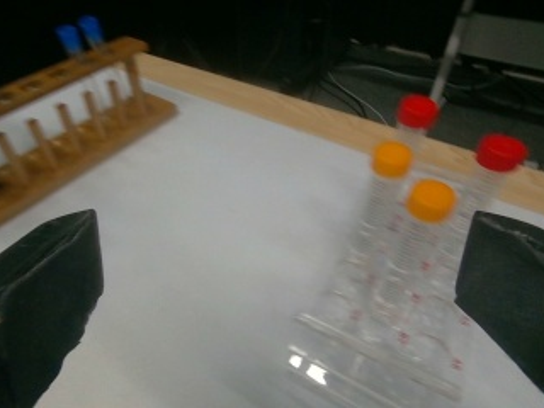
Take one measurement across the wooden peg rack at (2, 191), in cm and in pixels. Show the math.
True size ≈ 10.8 cm
Edge pixels: (23, 78), (70, 180)
Size in pixels = √((70 - 23)² + (180 - 78)²) = 112 px
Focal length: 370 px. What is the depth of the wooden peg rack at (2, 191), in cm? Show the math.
Depth = focal length × true size / size in pixels = 370 × 10.8 / 112 = 35.7 cm
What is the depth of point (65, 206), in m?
0.356
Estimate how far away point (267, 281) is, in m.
0.287
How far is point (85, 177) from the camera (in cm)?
38.6
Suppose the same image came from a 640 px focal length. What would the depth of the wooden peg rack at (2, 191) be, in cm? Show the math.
Depth = focal length × true size / size in pixels = 640 × 10.8 / 112 = 61.7 cm
